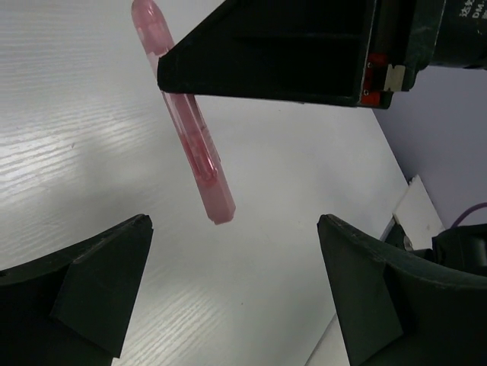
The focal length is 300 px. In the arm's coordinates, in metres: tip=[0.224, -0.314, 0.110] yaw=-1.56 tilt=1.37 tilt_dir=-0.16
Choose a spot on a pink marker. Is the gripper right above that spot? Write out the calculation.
Pink marker: pixel (149, 22)
Spot straight below the gripper: (232, 220)
Error right in the picture ≈ -0.063 m
Error up in the picture ≈ 0.068 m
Picture right, in the arm's axes = (cos(yaw), sin(yaw)) = (cos(-1.56), sin(-1.56)) = (0.011, -1.000)
Picture up, in the arm's axes = (-sin(yaw), cos(yaw)) = (1.000, 0.011)
Move = error right * picture right + error up * picture up = -0.063 * (0.011, -1.000) + 0.068 * (1.000, 0.011) = (0.067, 0.064) m
New position = tip + move = (0.224, -0.314) + (0.067, 0.064) = (0.291, -0.250) m
Distance to move = sqrt(0.067^2 + 0.064^2) = 0.093 m
Lined up (within 0.02 m)? 0.093 >= 0.02, so no
